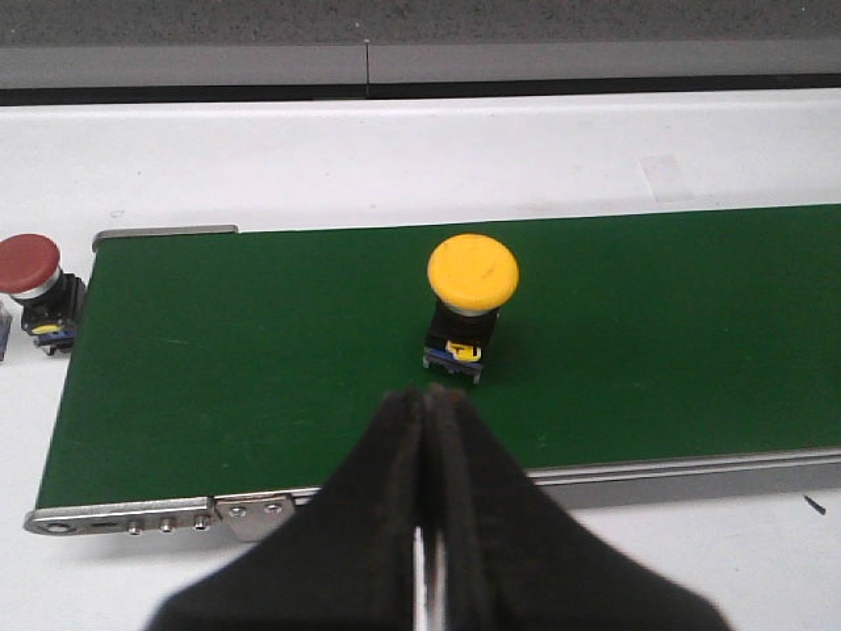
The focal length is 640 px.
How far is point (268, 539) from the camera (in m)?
0.071
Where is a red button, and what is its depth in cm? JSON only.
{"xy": [28, 255], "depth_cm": 34.3}
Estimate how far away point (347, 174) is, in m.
0.486
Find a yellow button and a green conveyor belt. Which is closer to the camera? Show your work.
Yellow button: at (471, 270), depth ≈ 26.7 cm
Green conveyor belt: at (238, 358), depth ≈ 32.2 cm
Compare the depths: 26.7 < 32.2
Closer to the camera: yellow button
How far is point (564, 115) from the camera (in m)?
0.532
